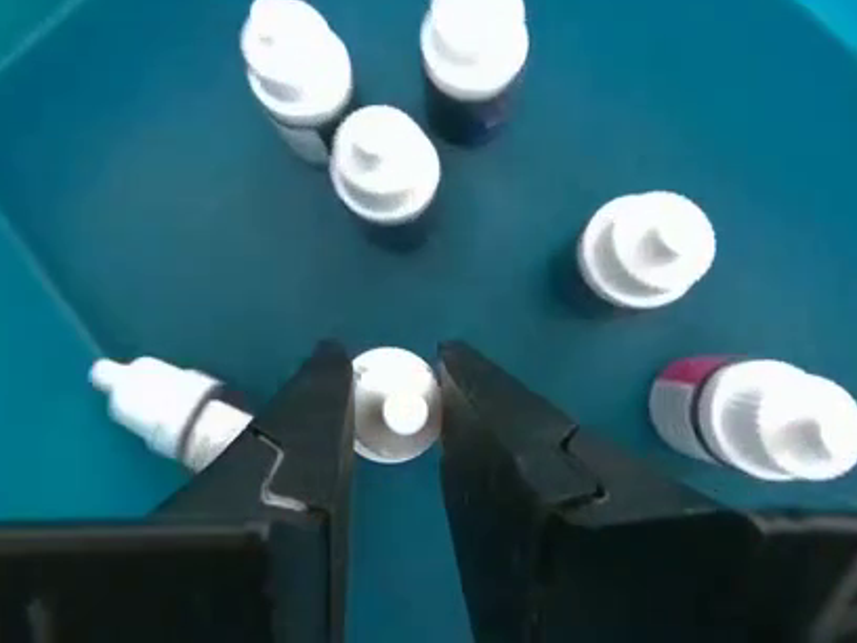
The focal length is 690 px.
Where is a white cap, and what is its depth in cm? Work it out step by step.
Pixel: (645, 244)
Edge pixels: (578, 250), (715, 250)
Apparent size = 715 − 578 = 137 px
Actual size ≈ 2.0 cm
Depth = focal length × actual size ÷ apparent size = 690 × 2.0 ÷ 137 = 10.1 cm
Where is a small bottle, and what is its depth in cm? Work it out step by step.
Pixel: (299, 74)
Edge pixels: (260, 100), (344, 44)
Apparent size = √((344 − 260)² + (100 − 44)²) = 101 px
Actual size ≈ 1.8 cm
Depth = focal length × actual size ÷ apparent size = 690 × 1.8 ÷ 101 = 12.3 cm
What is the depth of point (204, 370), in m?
0.15
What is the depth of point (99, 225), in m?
0.16
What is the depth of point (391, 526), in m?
0.14
